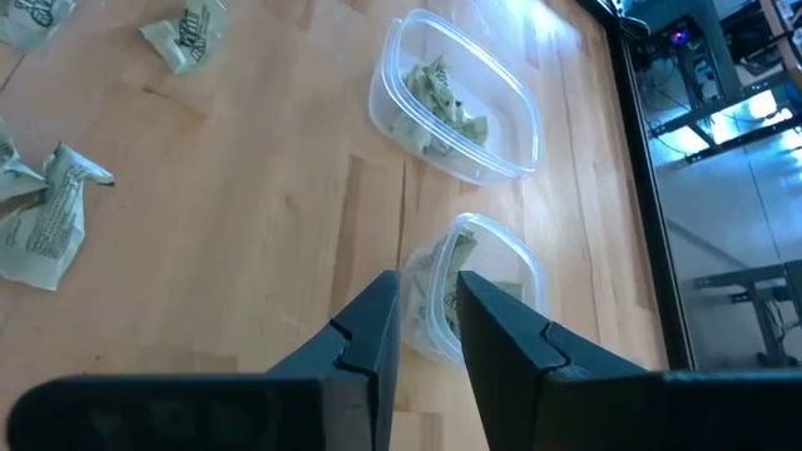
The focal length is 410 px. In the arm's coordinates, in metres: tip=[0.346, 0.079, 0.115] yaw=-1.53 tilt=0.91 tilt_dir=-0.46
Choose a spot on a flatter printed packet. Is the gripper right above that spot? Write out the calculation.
Flatter printed packet: pixel (43, 232)
Where the gripper would land: (288, 342)
Gap right in the picture ≈ -0.108 m
Gap up in the picture ≈ 0.033 m
Picture right, in the arm's axes = (cos(yaw), sin(yaw)) = (cos(-1.53), sin(-1.53)) = (0.041, -0.999)
Picture up, in the arm's axes = (-sin(yaw), cos(yaw)) = (0.999, 0.041)
Move = gap right × picture right + gap up × picture up = -0.108 × (0.041, -0.999) + 0.033 × (0.999, 0.041) = (0.029, 0.109) m
Goal = tip + move = (0.346, 0.079) + (0.029, 0.109) = (0.375, 0.188) m
Distance to move = √(0.029² + 0.109²) = 0.113 m
Lined up (within 0.02 m)? 0.113 ≥ 0.02, so no
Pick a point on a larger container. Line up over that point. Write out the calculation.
Larger container: pixel (424, 38)
Where the gripper would land: (288, 342)
Gap right in the picture ≈ 0.073 m
Gap up in the picture ≈ 0.231 m
Picture right, in the arm's axes = (cos(yaw), sin(yaw)) = (cos(-1.53), sin(-1.53)) = (0.041, -0.999)
Picture up, in the arm's axes = (-sin(yaw), cos(yaw)) = (0.999, 0.041)
Move = gap right × picture right + gap up × picture up = 0.073 × (0.041, -0.999) + 0.231 × (0.999, 0.041) = (0.234, -0.063) m
Goal = tip + move = (0.346, 0.079) + (0.234, -0.063) = (0.580, 0.016) m
Distance to move = √(0.234² + (-0.063)²) = 0.242 m
Lined up before moving (within 0.02 m)? 0.242 ≥ 0.02, so no
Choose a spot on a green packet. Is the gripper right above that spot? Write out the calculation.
Green packet: pixel (184, 38)
Where the gripper would land: (288, 342)
Gap right in the picture ≈ -0.080 m
Gap up in the picture ≈ 0.153 m
Picture right, in the arm's axes = (cos(yaw), sin(yaw)) = (cos(-1.53), sin(-1.53)) = (0.041, -0.999)
Picture up, in the arm's axes = (-sin(yaw), cos(yaw)) = (0.999, 0.041)
Move = gap right × picture right + gap up × picture up = -0.080 × (0.041, -0.999) + 0.153 × (0.999, 0.041) = (0.150, 0.086) m
Goal = tip + move = (0.346, 0.079) + (0.150, 0.086) = (0.496, 0.165) m
Distance to move = √(0.150² + 0.086²) = 0.173 m
Lined up (within 0.02 m)? 0.173 ≥ 0.02, so no
